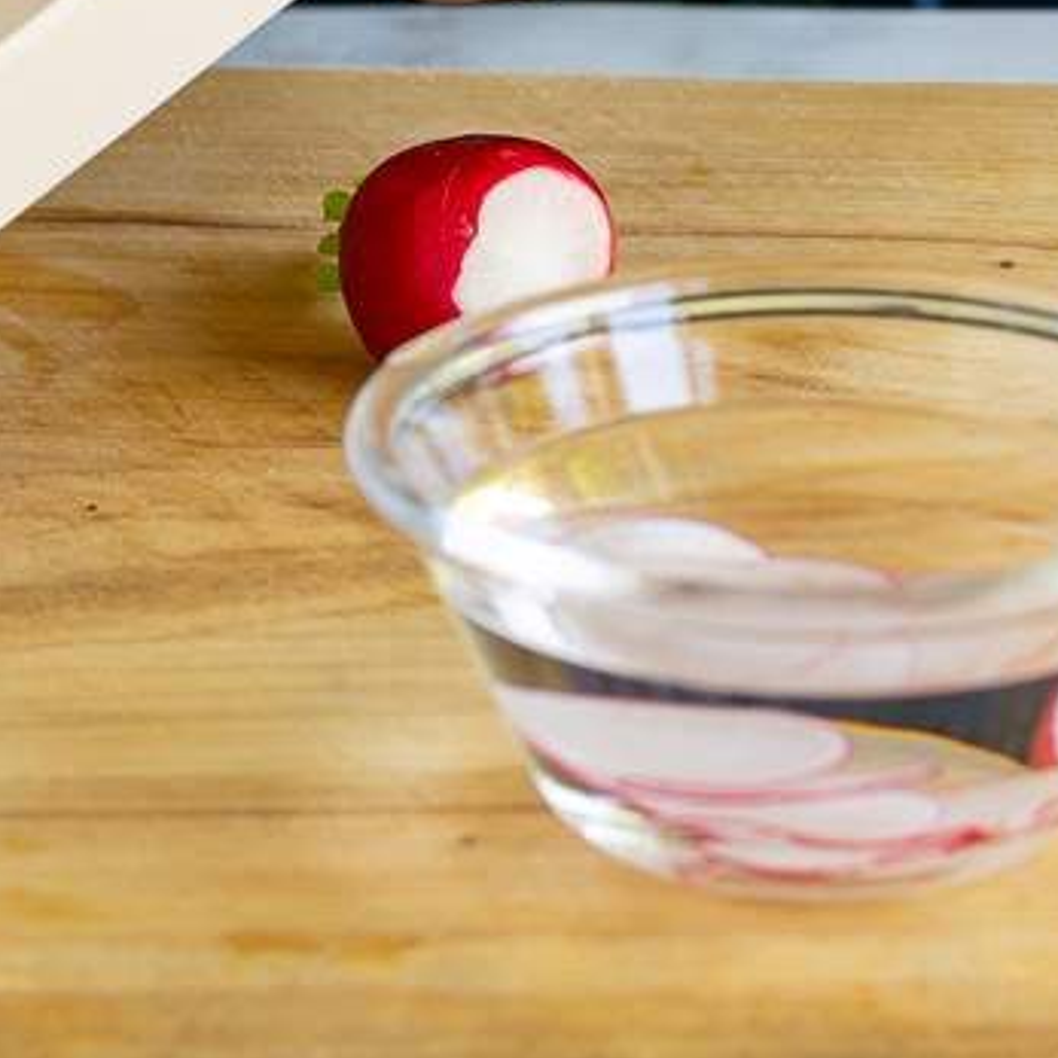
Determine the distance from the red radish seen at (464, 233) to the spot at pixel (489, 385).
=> 7 cm
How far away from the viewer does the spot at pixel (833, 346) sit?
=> Depth: 85 cm.
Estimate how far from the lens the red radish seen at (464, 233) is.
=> The depth is 89 cm.
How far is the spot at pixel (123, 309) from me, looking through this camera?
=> Approximately 92 cm.
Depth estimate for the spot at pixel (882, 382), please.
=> Its depth is about 84 cm.
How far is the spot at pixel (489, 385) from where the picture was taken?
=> Estimated at 82 cm.
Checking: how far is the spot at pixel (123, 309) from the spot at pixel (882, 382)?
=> The distance is about 13 cm.
